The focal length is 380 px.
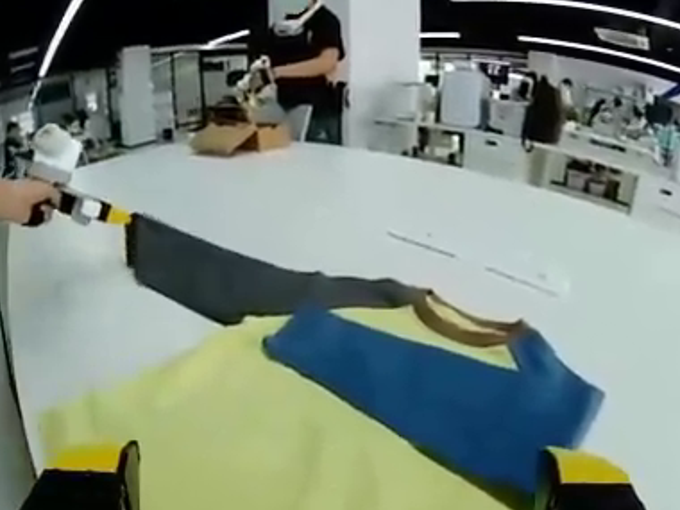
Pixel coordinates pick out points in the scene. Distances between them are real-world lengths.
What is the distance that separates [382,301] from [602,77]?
6.207 m

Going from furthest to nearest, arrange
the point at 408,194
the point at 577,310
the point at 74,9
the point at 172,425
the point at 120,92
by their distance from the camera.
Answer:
1. the point at 120,92
2. the point at 74,9
3. the point at 408,194
4. the point at 577,310
5. the point at 172,425

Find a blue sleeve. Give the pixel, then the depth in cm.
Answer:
[437, 392], 28.6 cm

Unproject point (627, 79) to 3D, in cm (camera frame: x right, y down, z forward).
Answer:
(431.7, -269.3, 404.1)

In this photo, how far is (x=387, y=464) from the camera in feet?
0.748

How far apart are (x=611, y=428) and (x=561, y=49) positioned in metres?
6.314

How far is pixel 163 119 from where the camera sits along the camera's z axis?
5022 mm

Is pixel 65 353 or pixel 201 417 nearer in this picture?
pixel 201 417

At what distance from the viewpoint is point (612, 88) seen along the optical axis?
425.2 centimetres

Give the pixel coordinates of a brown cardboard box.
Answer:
(240, 138)

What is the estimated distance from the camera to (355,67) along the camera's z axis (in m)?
2.730

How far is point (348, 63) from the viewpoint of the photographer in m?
2.684

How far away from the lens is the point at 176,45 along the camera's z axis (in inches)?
179.86

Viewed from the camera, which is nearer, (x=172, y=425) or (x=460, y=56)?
(x=172, y=425)

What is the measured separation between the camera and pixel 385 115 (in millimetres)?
2856

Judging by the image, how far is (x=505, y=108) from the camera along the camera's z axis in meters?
2.111

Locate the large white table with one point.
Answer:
(637, 292)

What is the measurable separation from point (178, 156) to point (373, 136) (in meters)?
1.968

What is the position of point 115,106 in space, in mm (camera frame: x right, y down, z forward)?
(-3307, -2255, 4619)

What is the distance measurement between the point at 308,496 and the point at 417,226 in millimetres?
508
